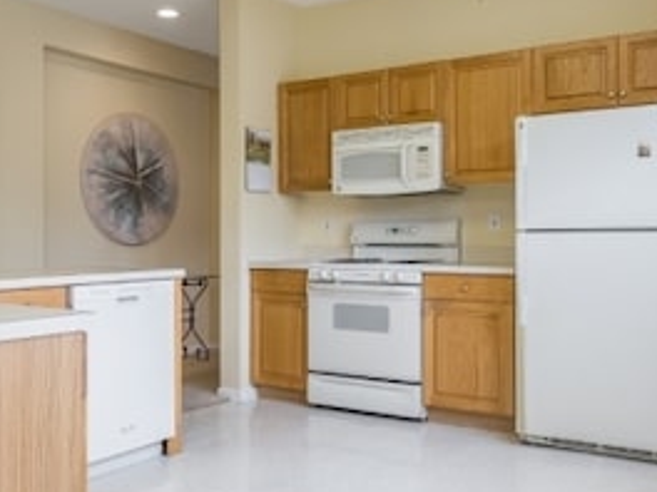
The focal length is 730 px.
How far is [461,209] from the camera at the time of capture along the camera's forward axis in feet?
15.0

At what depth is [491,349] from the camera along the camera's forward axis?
3.89 meters

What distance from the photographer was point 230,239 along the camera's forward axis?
4.66 metres

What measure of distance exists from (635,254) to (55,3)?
405 cm

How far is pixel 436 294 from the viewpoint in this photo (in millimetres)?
4057

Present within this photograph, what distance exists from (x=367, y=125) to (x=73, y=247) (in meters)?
2.43

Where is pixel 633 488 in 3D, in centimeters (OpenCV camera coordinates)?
(126, 101, 303)

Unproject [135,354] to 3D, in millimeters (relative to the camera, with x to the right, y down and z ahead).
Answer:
(-878, 493, 3255)

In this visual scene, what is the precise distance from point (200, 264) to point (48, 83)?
2.06 meters

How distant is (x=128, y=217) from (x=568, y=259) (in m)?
3.59

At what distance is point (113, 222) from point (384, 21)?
2.58 meters

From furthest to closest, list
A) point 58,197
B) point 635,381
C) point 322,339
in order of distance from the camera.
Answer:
point 58,197 → point 322,339 → point 635,381

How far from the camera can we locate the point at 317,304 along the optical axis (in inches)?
171

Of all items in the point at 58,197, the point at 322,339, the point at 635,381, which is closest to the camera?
the point at 635,381

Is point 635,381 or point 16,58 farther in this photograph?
point 16,58

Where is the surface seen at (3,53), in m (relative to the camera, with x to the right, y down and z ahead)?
(-2.16, -1.27, 4.78)

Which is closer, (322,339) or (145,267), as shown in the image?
(322,339)

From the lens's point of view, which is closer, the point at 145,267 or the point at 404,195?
the point at 404,195

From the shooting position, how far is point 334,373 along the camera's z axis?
4299 millimetres

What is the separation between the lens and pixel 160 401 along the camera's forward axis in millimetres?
3371

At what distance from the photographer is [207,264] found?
261 inches

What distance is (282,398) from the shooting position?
15.3ft

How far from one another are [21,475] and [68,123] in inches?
176
